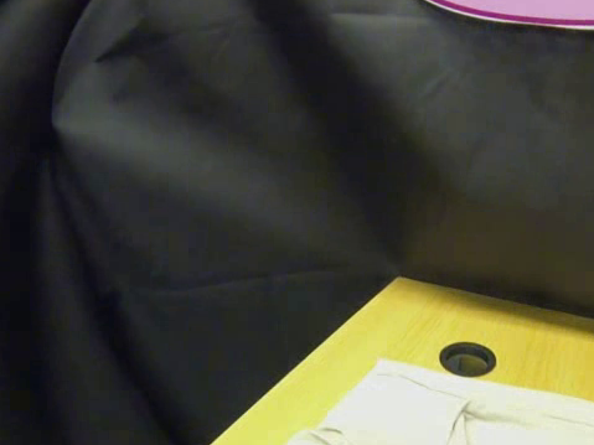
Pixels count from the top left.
From the camera, how far is the spot at pixel column 502, row 81? Answer: 33.9 centimeters
Q: distance between the spot at pixel column 283, row 39 and the spot at pixel column 350, row 402? Answer: 48.7 centimeters
Guess how far the spot at pixel column 283, row 39 is from the lens. Answer: 48.5 centimeters
depth from camera for the spot at pixel column 407, row 378 Answer: 28.9 centimeters
Depth-wise, the spot at pixel column 526, row 273 or the spot at pixel column 278, row 154: which comes first? Answer: the spot at pixel column 526, row 273
